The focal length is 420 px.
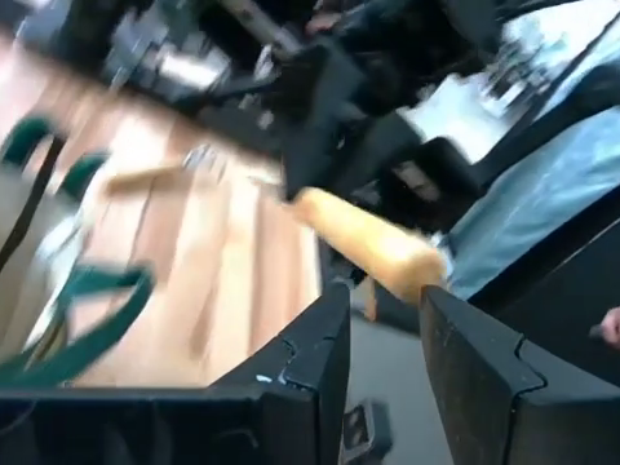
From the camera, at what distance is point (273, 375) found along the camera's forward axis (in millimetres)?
62

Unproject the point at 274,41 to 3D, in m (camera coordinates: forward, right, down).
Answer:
(0.220, -0.018, -0.099)

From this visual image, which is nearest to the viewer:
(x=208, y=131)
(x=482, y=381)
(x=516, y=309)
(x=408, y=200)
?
(x=482, y=381)

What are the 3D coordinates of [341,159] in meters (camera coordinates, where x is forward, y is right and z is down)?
(0.225, 0.017, -0.039)

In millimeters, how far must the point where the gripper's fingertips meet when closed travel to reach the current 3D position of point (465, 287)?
2326

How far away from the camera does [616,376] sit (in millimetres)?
1508

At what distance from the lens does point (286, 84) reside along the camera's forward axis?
217mm

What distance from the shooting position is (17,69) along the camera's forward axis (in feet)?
1.726

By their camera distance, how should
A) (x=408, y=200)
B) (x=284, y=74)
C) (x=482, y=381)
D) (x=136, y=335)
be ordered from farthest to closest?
(x=136, y=335)
(x=408, y=200)
(x=284, y=74)
(x=482, y=381)

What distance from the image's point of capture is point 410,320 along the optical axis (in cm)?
208.4

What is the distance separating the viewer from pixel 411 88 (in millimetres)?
236

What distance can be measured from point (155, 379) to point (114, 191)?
22.1 cm

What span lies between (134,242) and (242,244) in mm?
130

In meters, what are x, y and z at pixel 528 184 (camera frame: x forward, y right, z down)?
(1.943, 1.063, -0.236)

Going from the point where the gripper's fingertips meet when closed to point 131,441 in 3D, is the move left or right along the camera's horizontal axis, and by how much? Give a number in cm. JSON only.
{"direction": "left", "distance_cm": 3.5}

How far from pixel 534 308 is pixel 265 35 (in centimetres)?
208.0

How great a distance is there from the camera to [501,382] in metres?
0.058

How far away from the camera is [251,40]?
222mm

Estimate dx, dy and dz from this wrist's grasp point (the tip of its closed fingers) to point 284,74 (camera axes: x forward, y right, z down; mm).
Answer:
(106, -32, -100)

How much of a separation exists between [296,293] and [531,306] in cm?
180.4

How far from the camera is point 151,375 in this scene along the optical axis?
0.365 metres

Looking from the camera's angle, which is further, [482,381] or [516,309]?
[516,309]

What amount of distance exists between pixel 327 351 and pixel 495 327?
0.032 metres

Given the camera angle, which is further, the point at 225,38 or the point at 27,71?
the point at 27,71

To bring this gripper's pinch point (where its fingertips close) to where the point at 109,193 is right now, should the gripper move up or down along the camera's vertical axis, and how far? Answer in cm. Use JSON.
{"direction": "up", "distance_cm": 6.3}

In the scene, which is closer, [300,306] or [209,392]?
[209,392]

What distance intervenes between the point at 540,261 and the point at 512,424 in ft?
7.192
